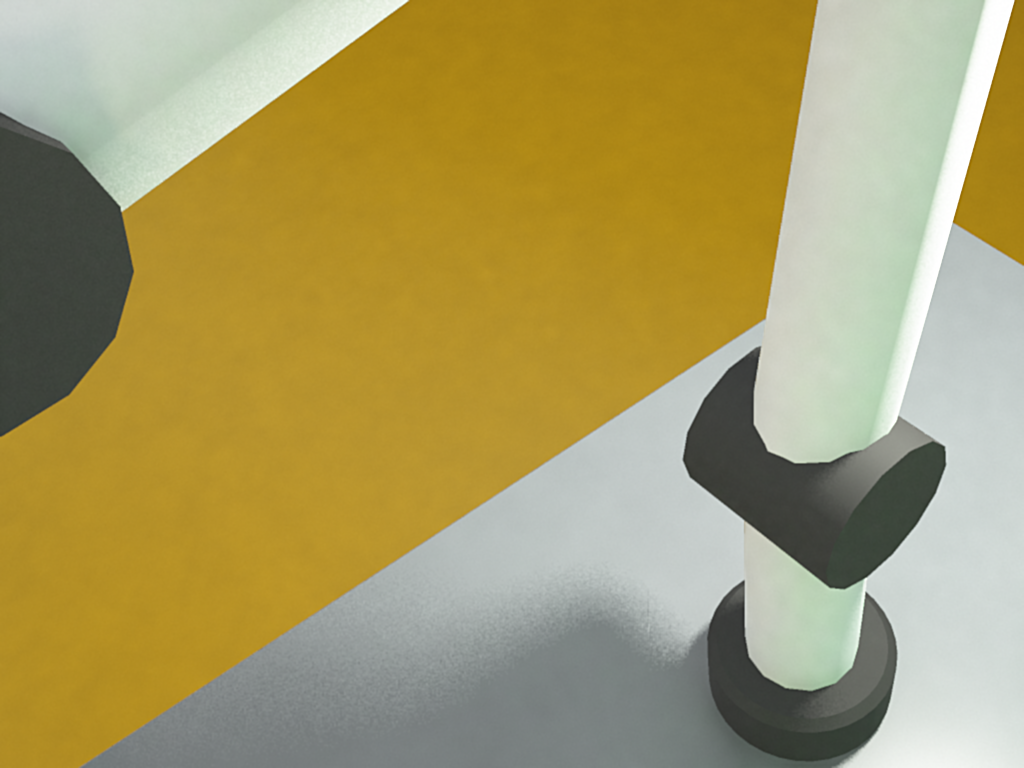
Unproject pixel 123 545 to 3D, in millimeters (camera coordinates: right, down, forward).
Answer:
(-525, 218, 1622)

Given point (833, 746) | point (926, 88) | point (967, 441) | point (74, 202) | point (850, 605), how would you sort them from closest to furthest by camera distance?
1. point (74, 202)
2. point (926, 88)
3. point (850, 605)
4. point (833, 746)
5. point (967, 441)

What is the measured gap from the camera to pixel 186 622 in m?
1.525

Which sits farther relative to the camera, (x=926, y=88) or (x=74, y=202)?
(x=926, y=88)

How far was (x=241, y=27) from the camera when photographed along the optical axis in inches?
7.57

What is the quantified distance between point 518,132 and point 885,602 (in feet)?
5.412

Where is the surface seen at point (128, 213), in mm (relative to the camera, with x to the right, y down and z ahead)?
(-672, -299, 2105)

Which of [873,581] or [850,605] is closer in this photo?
[850,605]

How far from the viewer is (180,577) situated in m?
1.573

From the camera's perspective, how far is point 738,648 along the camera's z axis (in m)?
0.494

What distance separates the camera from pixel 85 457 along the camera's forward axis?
68.45 inches

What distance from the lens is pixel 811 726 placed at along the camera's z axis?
1.542 feet

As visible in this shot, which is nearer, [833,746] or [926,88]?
[926,88]

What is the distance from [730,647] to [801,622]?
0.061 m

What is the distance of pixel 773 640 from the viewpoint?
45.8 cm

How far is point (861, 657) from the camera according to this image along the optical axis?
48.3cm

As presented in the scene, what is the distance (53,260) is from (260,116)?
2136 mm

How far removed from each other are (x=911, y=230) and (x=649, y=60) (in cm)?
194.1

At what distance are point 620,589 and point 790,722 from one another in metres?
0.113

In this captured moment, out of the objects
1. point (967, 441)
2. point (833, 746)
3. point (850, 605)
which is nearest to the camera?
point (850, 605)

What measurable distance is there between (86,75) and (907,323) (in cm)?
23.5

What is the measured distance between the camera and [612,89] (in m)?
2.129

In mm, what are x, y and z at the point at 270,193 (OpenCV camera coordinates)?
(-419, -330, 2081)
